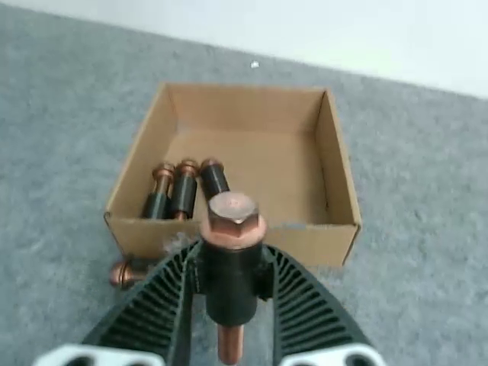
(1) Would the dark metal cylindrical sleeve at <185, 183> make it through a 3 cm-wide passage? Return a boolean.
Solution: true
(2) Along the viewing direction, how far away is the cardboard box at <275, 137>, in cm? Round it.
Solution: 34
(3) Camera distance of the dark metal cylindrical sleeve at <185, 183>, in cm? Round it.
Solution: 27
